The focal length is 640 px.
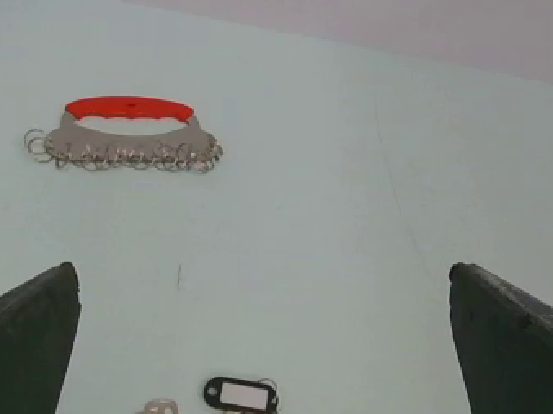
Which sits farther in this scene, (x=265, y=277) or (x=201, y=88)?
(x=201, y=88)

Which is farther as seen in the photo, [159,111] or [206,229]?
[159,111]

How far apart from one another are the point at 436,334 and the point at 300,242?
12.8cm

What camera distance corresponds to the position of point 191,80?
25.36 inches

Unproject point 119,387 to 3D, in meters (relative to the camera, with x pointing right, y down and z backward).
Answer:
(-0.099, 0.114, -0.402)

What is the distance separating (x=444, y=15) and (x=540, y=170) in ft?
0.697

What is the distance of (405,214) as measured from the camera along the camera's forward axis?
572 mm

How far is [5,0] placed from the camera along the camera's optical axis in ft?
2.216

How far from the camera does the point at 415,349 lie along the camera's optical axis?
47.0cm

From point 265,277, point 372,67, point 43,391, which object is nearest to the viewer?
point 43,391

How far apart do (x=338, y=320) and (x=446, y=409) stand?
0.097m

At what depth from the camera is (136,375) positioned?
16.18 inches

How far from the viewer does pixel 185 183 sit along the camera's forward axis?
1.776ft

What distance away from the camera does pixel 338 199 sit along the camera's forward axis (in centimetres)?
56.6

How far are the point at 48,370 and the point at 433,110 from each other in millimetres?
625

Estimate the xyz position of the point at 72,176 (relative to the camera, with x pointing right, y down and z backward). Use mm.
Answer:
(-167, -25, -519)

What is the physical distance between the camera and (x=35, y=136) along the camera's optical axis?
1.781ft

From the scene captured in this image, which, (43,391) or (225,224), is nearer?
(43,391)

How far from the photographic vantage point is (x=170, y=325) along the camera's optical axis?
0.442m

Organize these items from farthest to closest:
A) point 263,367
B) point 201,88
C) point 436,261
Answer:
1. point 201,88
2. point 436,261
3. point 263,367

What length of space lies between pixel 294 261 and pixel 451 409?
15.8 centimetres

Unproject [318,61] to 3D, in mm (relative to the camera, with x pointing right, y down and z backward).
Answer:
(48, -164, -718)

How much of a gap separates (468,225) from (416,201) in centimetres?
5.1
